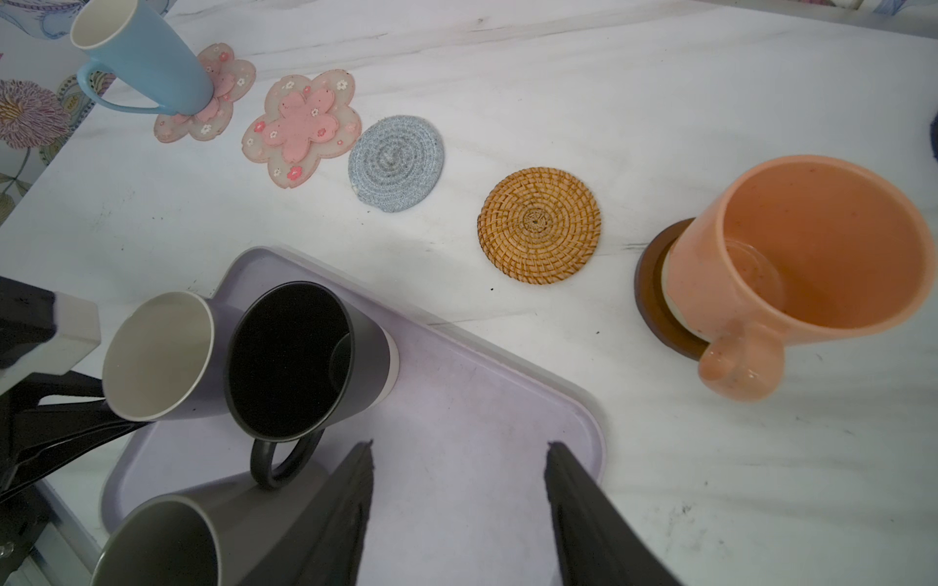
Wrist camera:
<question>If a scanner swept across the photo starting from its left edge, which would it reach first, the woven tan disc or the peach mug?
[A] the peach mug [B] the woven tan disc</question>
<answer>[B]</answer>
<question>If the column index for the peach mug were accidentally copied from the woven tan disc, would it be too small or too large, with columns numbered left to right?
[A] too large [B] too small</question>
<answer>[B]</answer>
